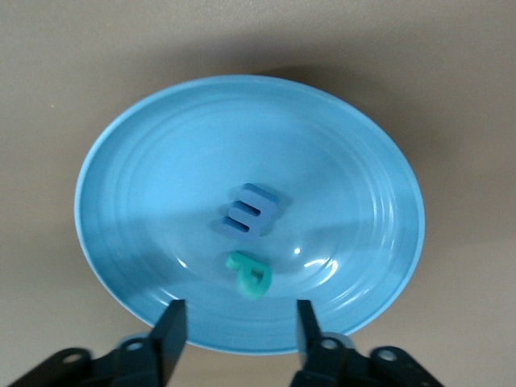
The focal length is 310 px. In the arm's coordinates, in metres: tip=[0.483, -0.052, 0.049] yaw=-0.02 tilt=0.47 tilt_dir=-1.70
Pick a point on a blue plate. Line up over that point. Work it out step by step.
Blue plate: at (161, 160)
Going straight down, the gripper lands at: (248, 250)
Error right in the picture ~ -0.046 m
Error up in the picture ~ 0.065 m
Picture right, in the arm's axes = (cos(yaw), sin(yaw)) = (cos(-0.02), sin(-0.02)) = (1.000, -0.020)
Picture up, in the arm's axes = (-sin(yaw), cos(yaw)) = (0.020, 1.000)
Move = error right * picture right + error up * picture up = -0.046 * (1.000, -0.020) + 0.065 * (0.020, 1.000) = (-0.045, 0.066) m
Target = tip + move = (0.483, -0.052) + (-0.045, 0.066) = (0.438, 0.014) m
Distance to move = sqrt((-0.045)**2 + 0.066**2) = 0.080 m
Lined up already (within 0.02 m)? 0.080 >= 0.02, so no
